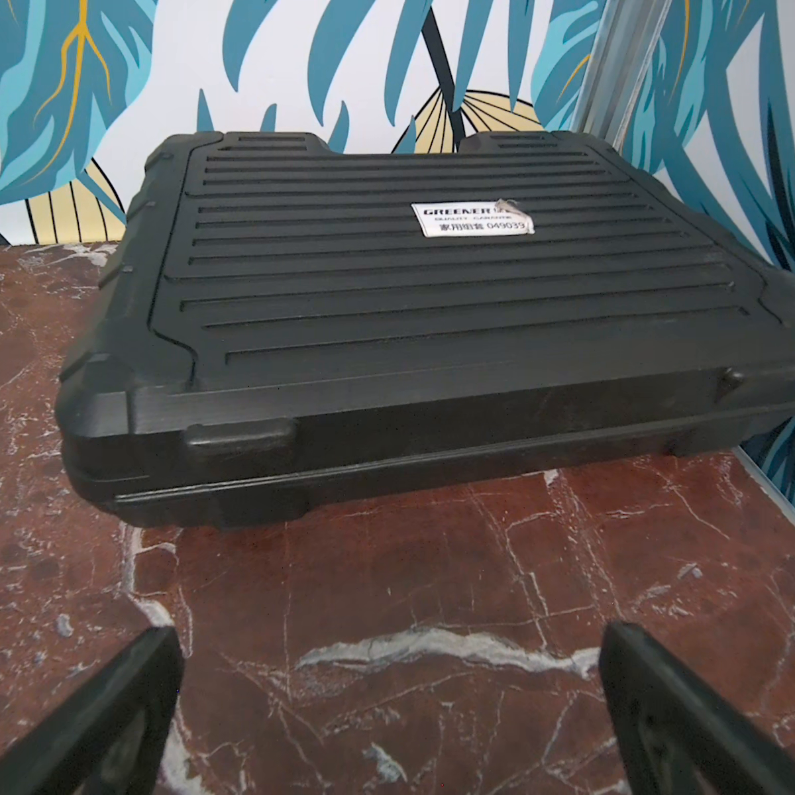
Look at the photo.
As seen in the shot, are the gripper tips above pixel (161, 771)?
Yes.
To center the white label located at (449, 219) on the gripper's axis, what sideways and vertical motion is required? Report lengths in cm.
Shift 3.3 centimeters to the right and 5.5 centimeters up.
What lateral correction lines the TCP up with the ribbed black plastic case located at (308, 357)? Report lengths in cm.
Something like 3.3 centimeters to the left.
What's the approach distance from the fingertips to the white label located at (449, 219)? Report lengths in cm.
The white label located at (449, 219): 21.4 centimeters.
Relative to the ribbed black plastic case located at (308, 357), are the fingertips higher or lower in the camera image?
The fingertips are lower in the camera image.
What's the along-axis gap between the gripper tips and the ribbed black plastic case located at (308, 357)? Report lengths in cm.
Close to 10.2 centimeters.
